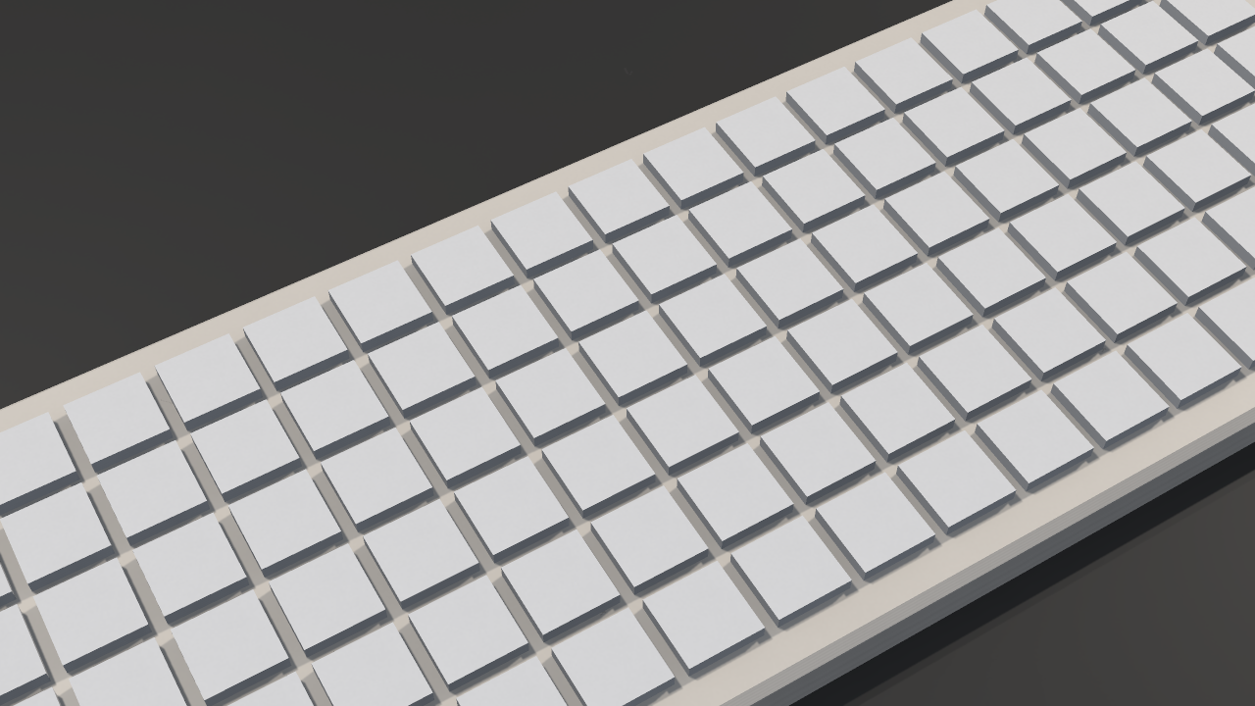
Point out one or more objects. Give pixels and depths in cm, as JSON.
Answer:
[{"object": "keyboard", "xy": [677, 394], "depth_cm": 33.5}]

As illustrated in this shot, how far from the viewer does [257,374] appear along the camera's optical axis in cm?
34.2

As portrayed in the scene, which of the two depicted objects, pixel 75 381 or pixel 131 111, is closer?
pixel 75 381

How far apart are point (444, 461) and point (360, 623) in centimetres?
3.7

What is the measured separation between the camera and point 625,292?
351 mm

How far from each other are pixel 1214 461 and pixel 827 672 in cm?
9.5

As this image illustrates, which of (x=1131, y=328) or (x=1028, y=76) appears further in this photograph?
(x=1028, y=76)

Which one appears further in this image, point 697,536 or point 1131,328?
point 1131,328

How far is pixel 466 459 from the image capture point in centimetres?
32.6

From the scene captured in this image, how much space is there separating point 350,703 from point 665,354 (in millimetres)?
94

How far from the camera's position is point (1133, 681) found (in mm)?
317

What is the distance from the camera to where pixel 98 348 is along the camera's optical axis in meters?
0.364

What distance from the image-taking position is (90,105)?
1.336 ft

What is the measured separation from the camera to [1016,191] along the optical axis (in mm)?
368

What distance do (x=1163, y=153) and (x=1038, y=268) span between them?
4.4cm

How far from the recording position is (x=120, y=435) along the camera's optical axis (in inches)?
12.98

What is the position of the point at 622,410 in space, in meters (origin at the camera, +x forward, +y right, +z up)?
(0.337, -0.001, -0.011)

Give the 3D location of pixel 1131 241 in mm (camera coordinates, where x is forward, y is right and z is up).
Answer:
(363, 108, 24)
